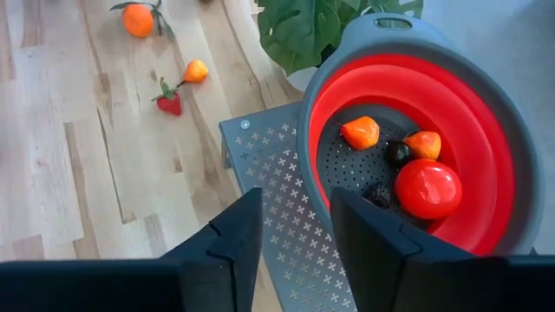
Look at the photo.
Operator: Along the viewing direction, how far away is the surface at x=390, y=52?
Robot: Somewhere near 9.5 inches.
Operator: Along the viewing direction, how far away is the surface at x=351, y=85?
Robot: Somewhere near 10.0 inches.
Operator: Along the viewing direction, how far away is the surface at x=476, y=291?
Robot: Somewhere near 1.6 inches.
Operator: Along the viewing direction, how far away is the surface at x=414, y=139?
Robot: Somewhere near 10.7 inches.
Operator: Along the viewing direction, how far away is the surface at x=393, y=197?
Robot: Somewhere near 10.3 inches.
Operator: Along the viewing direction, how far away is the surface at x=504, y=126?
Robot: Somewhere near 9.4 inches.
